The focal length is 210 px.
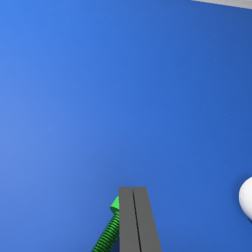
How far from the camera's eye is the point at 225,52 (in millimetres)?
442

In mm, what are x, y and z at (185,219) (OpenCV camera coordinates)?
(65, 103, 234)

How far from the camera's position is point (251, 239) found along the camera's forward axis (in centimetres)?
22.8

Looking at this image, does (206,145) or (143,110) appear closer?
(206,145)

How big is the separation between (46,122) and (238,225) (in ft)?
0.881

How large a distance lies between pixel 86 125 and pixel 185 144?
14.2cm

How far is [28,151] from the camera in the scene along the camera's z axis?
0.264 metres

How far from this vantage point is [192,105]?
34.2 centimetres

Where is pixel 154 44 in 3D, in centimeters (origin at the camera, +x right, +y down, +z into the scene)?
(5.9, -17.0, 44.1)

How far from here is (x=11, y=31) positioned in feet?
1.402

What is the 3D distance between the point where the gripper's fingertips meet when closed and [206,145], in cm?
17.7

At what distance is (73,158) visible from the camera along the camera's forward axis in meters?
0.264

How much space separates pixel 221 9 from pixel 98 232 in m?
0.613

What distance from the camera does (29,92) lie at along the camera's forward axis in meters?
0.327

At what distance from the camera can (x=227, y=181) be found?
26.6 centimetres

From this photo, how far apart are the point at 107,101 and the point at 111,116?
3.2cm

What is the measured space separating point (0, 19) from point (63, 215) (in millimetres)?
458

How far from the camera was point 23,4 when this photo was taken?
19.70 inches

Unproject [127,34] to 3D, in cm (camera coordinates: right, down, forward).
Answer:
(0.3, -19.9, 45.6)

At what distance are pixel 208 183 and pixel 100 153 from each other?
0.139 meters

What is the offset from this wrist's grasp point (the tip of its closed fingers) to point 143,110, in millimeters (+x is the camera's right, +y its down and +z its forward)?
(22, -79, 167)
